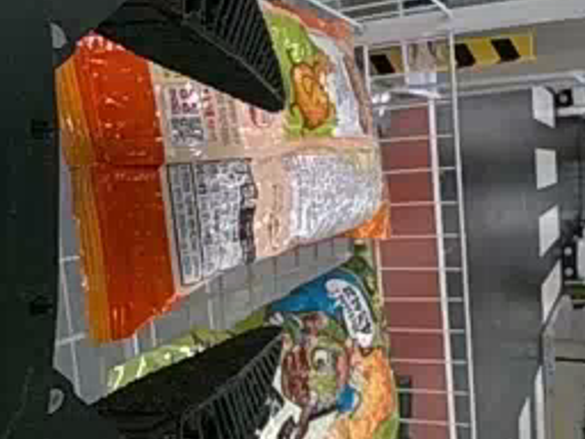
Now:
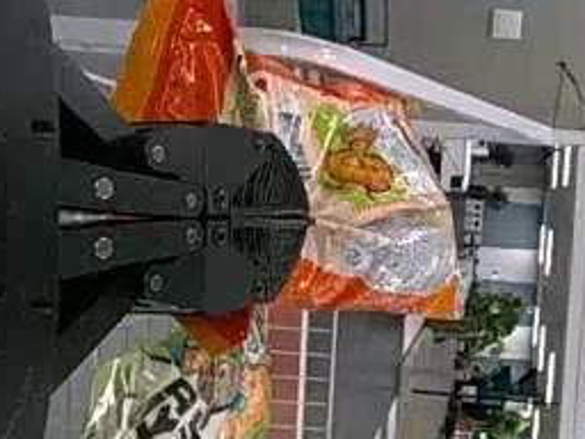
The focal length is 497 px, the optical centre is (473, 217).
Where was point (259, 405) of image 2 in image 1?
[380, 400]
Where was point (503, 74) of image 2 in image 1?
out of view
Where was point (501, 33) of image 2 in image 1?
out of view
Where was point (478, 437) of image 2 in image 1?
out of view
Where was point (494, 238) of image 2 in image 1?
out of view
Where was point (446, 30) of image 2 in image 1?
out of view
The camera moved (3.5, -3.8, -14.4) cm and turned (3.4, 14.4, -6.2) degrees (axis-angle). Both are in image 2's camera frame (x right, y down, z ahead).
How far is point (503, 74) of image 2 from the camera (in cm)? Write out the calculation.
Match in image 1: out of view, so can't triangulate
Depth by eye ~ 217.0 cm
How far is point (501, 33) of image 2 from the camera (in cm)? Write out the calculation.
Match in image 1: out of view, so can't triangulate
Depth by eye ~ 214.6 cm
